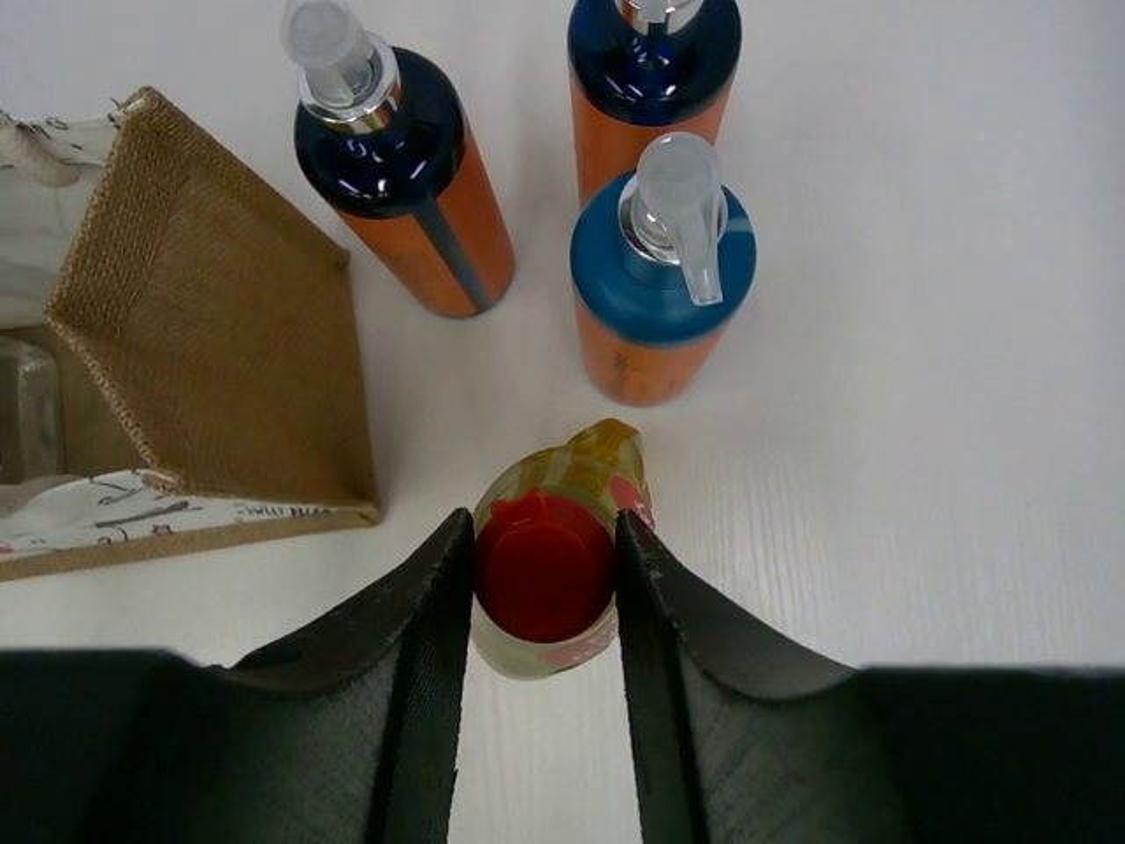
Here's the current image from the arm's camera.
Operator: how far away is the red cap at (545,549) from the camera in this shot
In m, please. Roughly is fine. Digits only.
Robot: 0.13
